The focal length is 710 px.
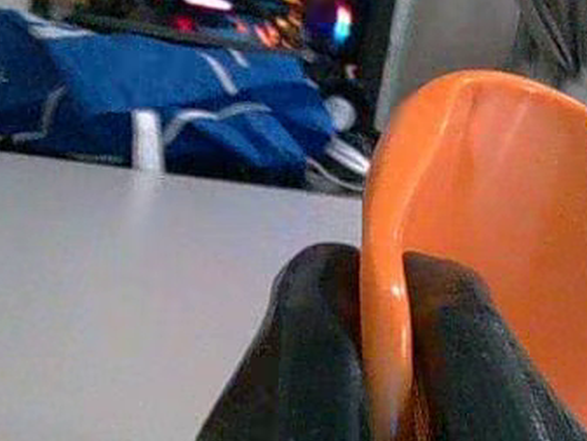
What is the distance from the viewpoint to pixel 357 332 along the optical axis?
0.07 metres

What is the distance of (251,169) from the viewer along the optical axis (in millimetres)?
788

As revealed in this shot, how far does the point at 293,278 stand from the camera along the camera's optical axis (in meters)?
0.08

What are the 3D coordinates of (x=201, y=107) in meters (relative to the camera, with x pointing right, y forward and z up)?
(-0.095, 0.735, 0.116)

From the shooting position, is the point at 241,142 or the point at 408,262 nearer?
the point at 408,262

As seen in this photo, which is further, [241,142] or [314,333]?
[241,142]

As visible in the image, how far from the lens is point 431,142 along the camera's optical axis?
102mm

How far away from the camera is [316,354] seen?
68 mm

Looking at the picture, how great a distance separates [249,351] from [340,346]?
0.01 metres

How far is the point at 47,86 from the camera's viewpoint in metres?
0.71

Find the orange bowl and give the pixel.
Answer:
[568,321]

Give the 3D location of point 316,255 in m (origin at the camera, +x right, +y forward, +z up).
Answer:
(0.003, 0.086, -0.004)

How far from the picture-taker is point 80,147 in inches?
28.21

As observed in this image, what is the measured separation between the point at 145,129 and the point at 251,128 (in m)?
0.12

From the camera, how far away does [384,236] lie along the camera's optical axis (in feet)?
0.27

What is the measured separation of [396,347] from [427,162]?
0.115 feet

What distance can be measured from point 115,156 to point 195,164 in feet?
0.28
